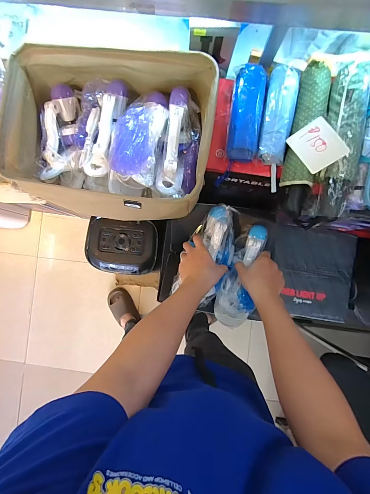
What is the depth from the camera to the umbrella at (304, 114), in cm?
48.9
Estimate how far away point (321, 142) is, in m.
0.465
